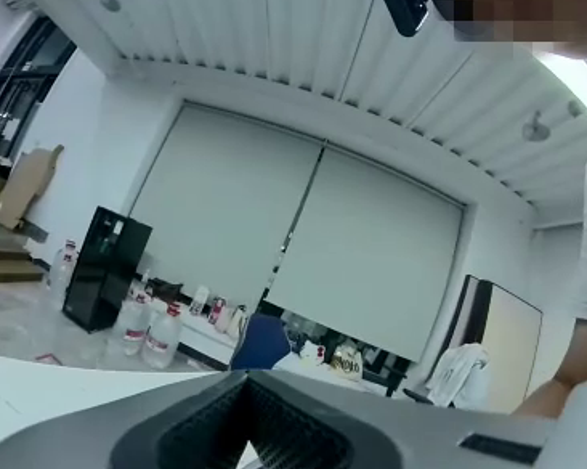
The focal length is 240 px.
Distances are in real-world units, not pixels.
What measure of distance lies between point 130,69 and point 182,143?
4.515 ft

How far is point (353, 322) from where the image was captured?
2.507 meters

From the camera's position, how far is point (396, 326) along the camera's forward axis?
251.5 cm

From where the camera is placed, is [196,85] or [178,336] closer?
[178,336]

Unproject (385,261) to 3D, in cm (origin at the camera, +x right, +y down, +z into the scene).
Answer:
(100.4, 27.7, 260.4)

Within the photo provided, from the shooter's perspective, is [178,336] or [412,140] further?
[412,140]

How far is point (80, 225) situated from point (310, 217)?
8.838ft

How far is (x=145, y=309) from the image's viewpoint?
5.530ft

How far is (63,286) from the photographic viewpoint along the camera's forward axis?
5.099 feet

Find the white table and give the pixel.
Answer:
(29, 399)

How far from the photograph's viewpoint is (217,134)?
2669 mm

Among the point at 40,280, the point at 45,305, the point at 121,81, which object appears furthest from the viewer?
the point at 121,81

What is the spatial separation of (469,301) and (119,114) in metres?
4.591

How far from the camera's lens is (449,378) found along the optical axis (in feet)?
5.658

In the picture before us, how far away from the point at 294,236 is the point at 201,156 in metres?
1.417

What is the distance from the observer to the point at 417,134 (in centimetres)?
249.5

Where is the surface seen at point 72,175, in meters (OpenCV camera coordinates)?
(-2.718, -0.810, 2.246)

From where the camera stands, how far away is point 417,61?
165.3 cm
